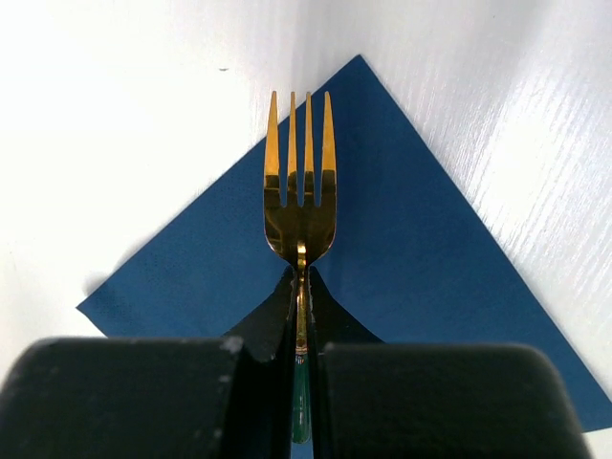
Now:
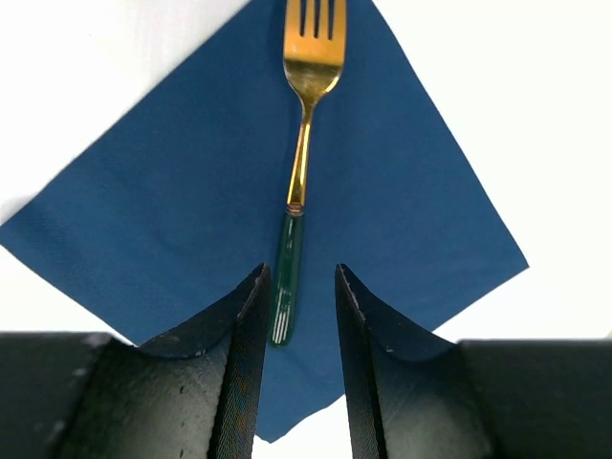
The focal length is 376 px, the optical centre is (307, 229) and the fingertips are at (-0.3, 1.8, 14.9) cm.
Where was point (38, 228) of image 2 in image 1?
[110, 303]
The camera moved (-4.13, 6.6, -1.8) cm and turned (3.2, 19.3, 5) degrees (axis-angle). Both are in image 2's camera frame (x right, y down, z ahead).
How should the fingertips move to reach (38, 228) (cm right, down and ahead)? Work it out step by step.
Match in image 1: (110, 303)
Lens distortion: small
With the camera's turn undone = (110, 303) rotated by (-3.2, -19.3, -5) degrees = (-89, 380)
Shift in y = 380 - 228 = 152 px
Pixels from centre = 380 - 229 = 151 px
Depth = (focal length * move down - pixels from centre * move ahead) / shift = (376 * 6.6 - 151 * (-1.8)) / 152 = (2481.6 - (-271.8)) / 152 = 2753.4 / 152 = 18.1 cm
Right of the camera ≈ -13.1 cm
Down from the camera ≈ 0.0 cm
Offset = (right, down, depth) - fingertips = (-13.1, 0.0, 18.1) - (-0.3, 1.8, 14.9) = (-12.8, -1.8, 3.2) cm
Between the fingers? no
